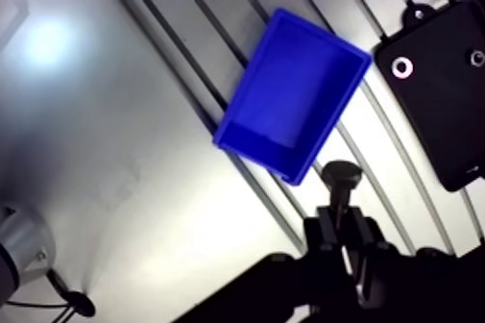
the blue bin est. width: 4.0 inches
spatial distance the black tray near column 453, row 95 to the blue bin near column 291, row 90: 7.7 inches
